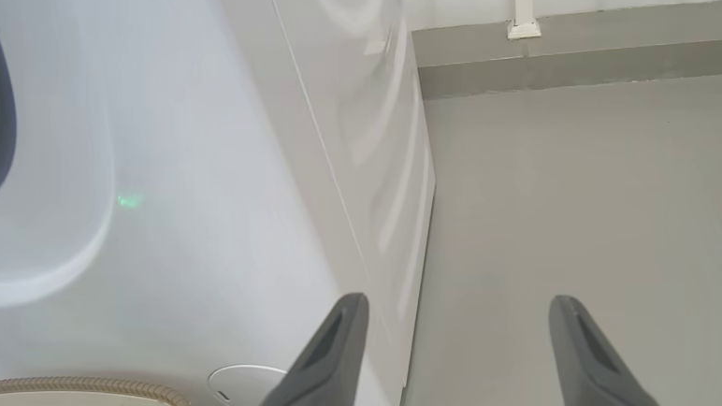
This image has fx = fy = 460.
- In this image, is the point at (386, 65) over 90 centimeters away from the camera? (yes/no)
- No
